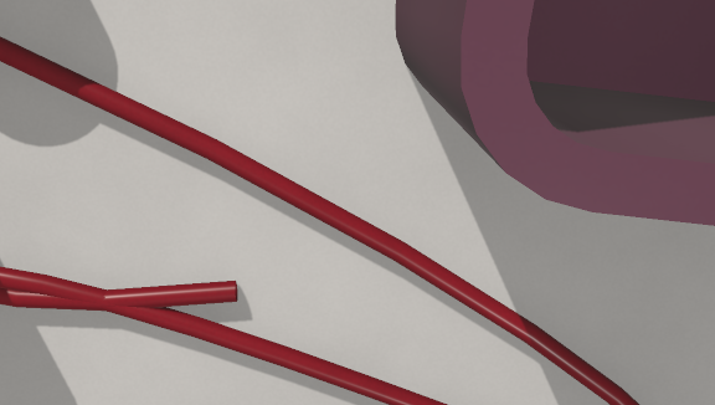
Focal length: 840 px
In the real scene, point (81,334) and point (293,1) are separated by 0.092 meters, point to point.
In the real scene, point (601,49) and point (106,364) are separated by 0.134 meters, point to point.
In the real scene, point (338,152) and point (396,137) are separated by 0.013 meters, point to point.
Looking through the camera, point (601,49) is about 0.183 meters away.
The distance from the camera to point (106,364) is 0.199 meters.
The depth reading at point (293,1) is 0.179 meters.
